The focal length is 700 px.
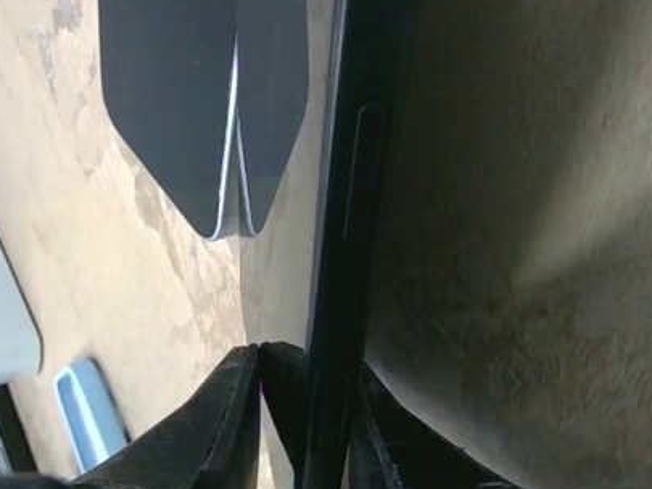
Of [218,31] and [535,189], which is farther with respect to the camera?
[218,31]

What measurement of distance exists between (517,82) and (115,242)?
0.638ft

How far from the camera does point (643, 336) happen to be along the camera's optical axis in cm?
9.6

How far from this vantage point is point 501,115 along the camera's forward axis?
0.105 metres

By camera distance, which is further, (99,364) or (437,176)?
(99,364)

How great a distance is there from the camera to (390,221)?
132 millimetres

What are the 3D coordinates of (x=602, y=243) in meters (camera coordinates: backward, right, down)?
(-0.097, 0.038, 0.000)

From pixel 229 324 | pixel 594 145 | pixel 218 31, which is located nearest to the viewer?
pixel 594 145

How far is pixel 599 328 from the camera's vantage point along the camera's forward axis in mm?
102

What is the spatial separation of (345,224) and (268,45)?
48mm

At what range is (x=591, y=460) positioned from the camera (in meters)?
0.110

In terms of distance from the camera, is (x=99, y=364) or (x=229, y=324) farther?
(x=99, y=364)

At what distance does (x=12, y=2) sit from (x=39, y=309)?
0.199 meters

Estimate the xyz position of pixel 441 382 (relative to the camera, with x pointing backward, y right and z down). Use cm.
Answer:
(-13.3, 2.2, 2.6)

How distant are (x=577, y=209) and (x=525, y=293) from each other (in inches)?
0.69

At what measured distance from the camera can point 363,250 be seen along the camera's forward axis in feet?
0.281

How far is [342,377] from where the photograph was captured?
9.8 cm

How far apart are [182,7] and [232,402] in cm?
9.4

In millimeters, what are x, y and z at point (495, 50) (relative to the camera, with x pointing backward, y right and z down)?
(-103, 24, -28)

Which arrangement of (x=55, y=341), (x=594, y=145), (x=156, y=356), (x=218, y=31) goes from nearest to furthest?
(x=594, y=145) → (x=218, y=31) → (x=156, y=356) → (x=55, y=341)

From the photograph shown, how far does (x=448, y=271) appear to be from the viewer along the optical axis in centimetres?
12.3

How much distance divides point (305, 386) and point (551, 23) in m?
0.060

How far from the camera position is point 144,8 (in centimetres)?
17.1
